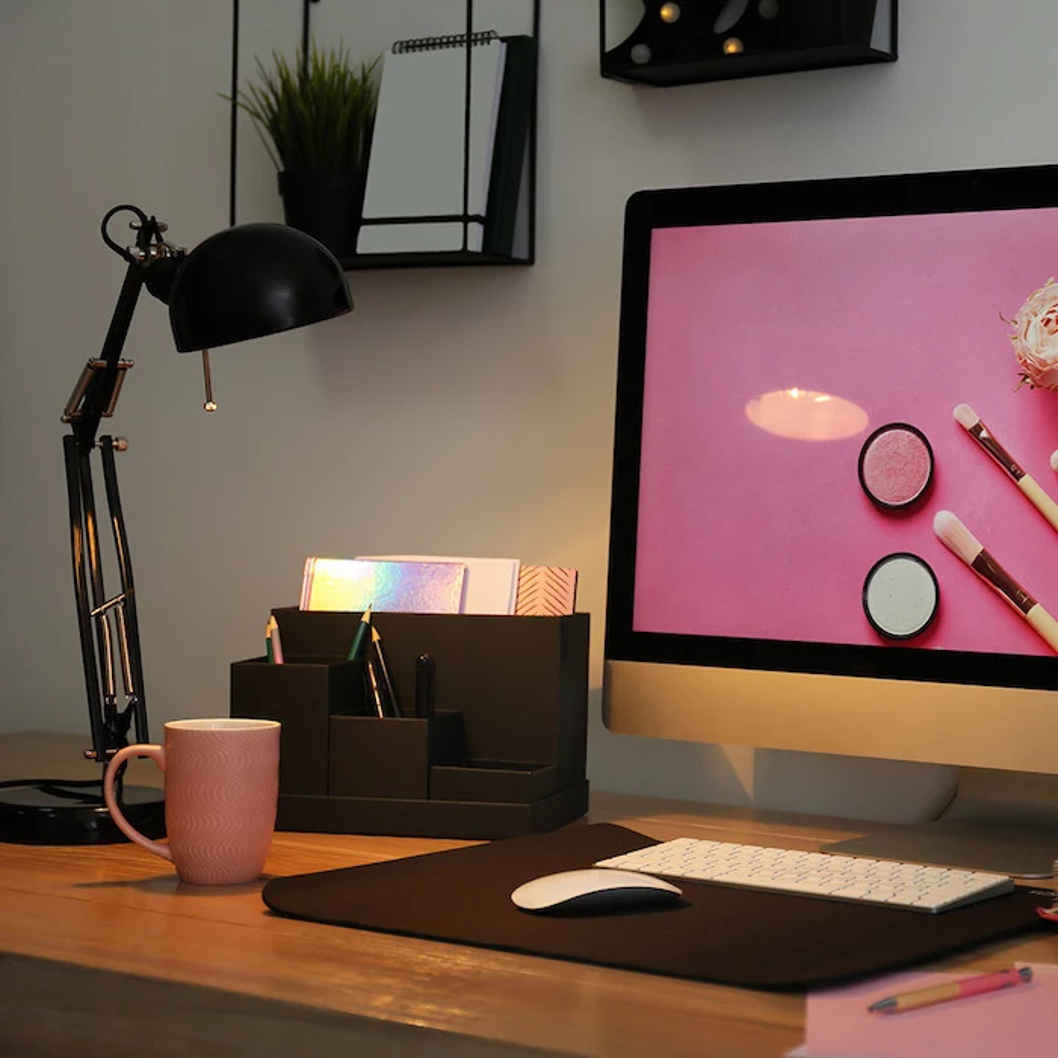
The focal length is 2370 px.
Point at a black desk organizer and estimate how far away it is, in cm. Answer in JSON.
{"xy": [440, 756], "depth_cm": 175.4}
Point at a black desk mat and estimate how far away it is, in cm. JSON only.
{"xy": [656, 933], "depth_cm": 138.9}
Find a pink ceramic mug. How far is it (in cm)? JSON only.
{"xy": [212, 797], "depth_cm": 154.2}
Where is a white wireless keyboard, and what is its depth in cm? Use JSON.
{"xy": [816, 874], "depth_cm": 152.5}
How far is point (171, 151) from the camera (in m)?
2.263
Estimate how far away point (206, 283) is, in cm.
164.6
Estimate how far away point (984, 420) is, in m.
1.629
